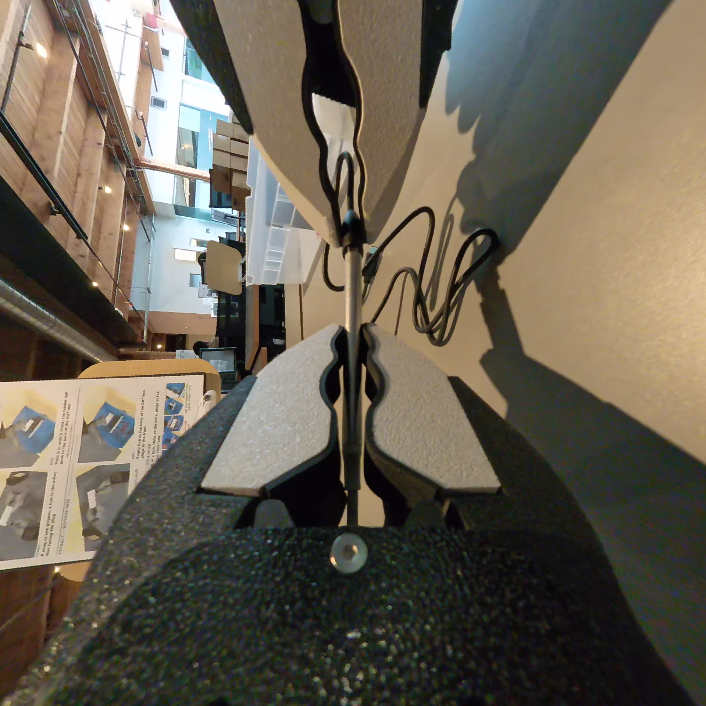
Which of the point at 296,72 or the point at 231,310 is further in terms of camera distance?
the point at 231,310

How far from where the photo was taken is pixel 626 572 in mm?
103

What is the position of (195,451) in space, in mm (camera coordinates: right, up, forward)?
(-37, -23, 70)

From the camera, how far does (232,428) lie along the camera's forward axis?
76mm

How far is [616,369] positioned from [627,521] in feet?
0.17

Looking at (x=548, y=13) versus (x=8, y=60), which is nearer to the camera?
(x=548, y=13)

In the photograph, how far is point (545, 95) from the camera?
0.13 meters

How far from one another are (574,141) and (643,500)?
13.8 cm

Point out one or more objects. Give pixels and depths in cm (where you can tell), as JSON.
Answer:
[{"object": "slim silver hub", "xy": [352, 290], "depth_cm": 12.6}, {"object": "black USB plug", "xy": [350, 224], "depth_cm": 13.6}, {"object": "beige table", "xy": [592, 191], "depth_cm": 11.5}, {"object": "clear plastic bin", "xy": [267, 236]}]

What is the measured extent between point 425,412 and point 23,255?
4.30m

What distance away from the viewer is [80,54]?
4.74 meters

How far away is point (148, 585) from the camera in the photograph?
4.5 cm

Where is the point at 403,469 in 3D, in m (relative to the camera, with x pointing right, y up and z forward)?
(0.011, -0.026, 0.066)

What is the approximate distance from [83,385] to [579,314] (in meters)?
0.68

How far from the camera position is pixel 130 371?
526 millimetres

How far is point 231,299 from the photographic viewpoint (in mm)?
2495

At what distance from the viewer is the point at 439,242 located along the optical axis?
0.656ft

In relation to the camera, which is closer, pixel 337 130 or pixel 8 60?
pixel 337 130
